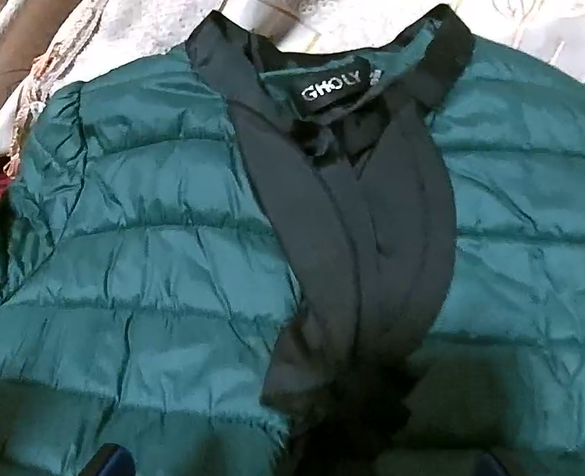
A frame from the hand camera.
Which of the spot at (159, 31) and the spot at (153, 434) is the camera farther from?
The spot at (159, 31)
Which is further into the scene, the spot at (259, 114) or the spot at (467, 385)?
The spot at (259, 114)
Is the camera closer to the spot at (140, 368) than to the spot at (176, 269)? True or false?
True
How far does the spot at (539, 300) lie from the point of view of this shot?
168 mm
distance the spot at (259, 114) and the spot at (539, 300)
170 mm
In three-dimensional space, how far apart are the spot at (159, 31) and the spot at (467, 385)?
286 mm
